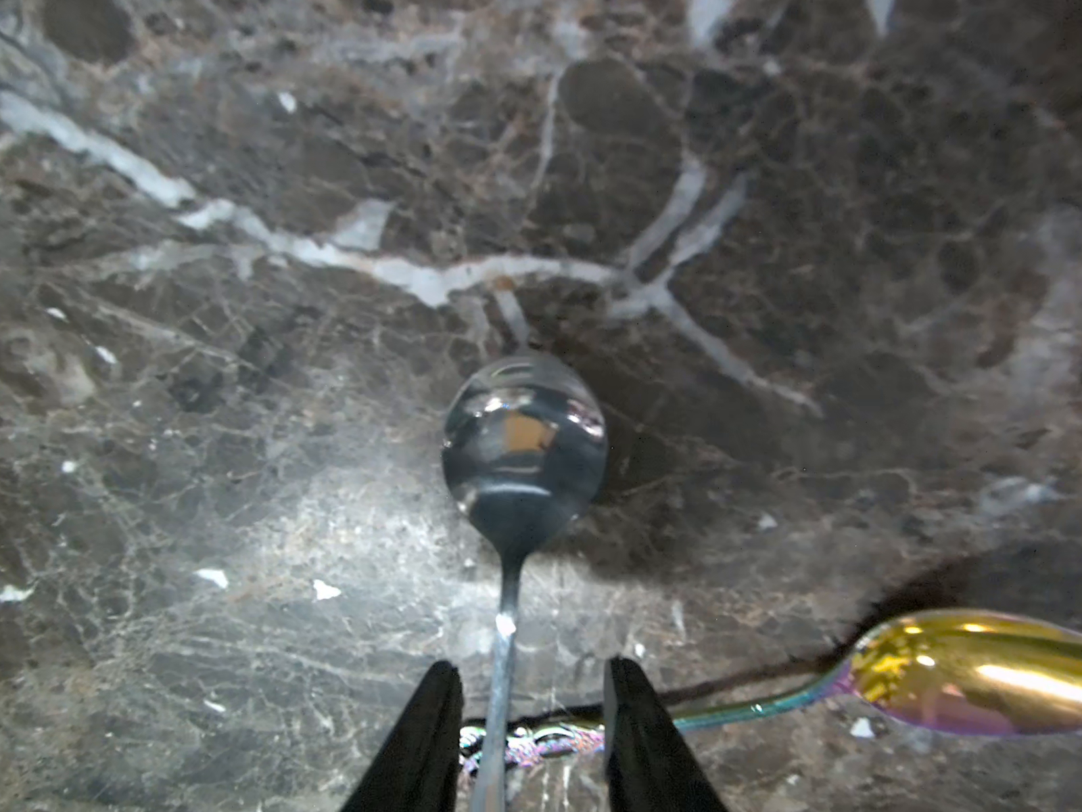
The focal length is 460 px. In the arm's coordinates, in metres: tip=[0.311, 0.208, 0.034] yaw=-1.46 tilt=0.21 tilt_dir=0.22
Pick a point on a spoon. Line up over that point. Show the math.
Spoon: at (969, 672)
Where the gripper would land: (532, 605)
Gap right in the image ≈ 0.103 m
Gap up in the image ≈ -0.007 m
Image right, in the arm's axes = (cos(yaw), sin(yaw)) = (cos(-1.46), sin(-1.46)) = (0.111, -0.994)
Image up, in the arm's axes = (-sin(yaw), cos(yaw)) = (0.994, 0.111)
Move = gap right × image right + gap up × image up = 0.103 × (0.111, -0.994) + (-0.007) × (0.994, 0.111) = (0.004, -0.103) m
Target = tip + move = (0.311, 0.208) + (0.004, -0.103) = (0.315, 0.105) m
Distance to move = √(0.004² + (-0.103)²) = 0.103 m
Lined up before moving (within 0.02 m)? 0.103 ≥ 0.02, so no
